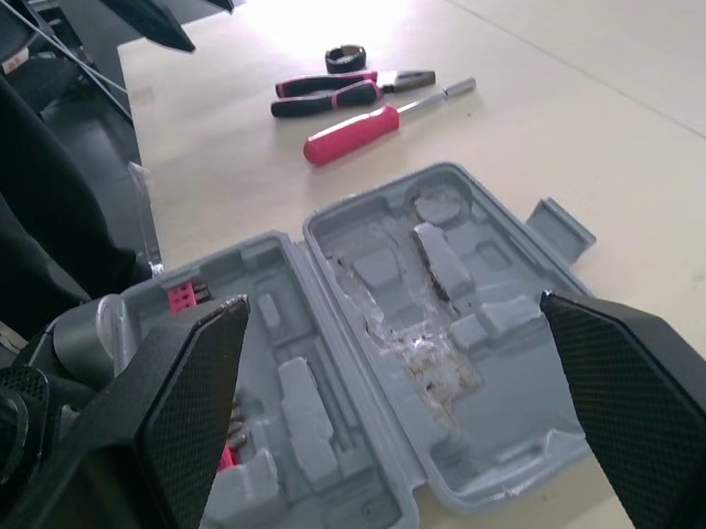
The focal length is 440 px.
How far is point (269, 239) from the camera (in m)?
0.28
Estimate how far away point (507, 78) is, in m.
0.42
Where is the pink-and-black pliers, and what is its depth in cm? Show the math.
Pixel: (356, 88)
Endpoints: (274, 101), (434, 74)
Span in pixels = sqrt((434 - 274)**2 + (101 - 74)**2) = 162 px
True span ~ 15.3 cm
Distance from the camera = focal length * true span / span in pixels = 440 * 15.3 / 162 = 41.6 cm
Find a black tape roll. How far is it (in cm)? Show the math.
Pixel: (344, 60)
Endpoints: (325, 59), (365, 59)
Span in pixels = 365 - 325 = 40 px
True span ~ 4.2 cm
Distance from the camera = focal length * true span / span in pixels = 440 * 4.2 / 40 = 46.2 cm
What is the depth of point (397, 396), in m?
0.21
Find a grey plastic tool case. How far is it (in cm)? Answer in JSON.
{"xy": [400, 368], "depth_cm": 21.9}
